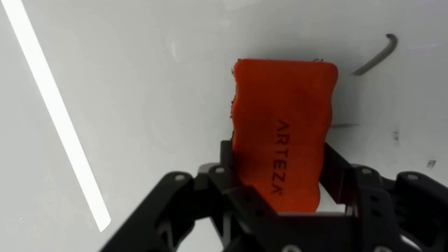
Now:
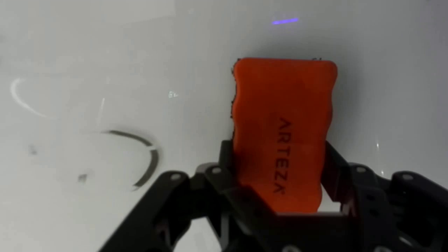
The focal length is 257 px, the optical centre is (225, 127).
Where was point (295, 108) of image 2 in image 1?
moved
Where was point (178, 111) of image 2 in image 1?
out of view
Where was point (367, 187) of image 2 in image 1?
on the gripper
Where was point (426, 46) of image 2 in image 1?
out of view
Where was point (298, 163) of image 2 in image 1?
moved
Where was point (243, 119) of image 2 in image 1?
moved
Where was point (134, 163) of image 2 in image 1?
out of view
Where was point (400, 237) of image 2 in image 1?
on the gripper
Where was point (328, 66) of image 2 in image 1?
moved
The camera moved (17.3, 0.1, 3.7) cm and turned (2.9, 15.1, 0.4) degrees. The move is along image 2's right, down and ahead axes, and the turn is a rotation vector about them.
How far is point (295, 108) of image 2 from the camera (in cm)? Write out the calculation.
Match in image 1: it moved, so can't triangulate
Depth by eye ≈ 13.6 cm
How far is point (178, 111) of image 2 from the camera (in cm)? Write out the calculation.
Match in image 1: out of view, so can't triangulate
Depth by eye ≈ 15.9 cm
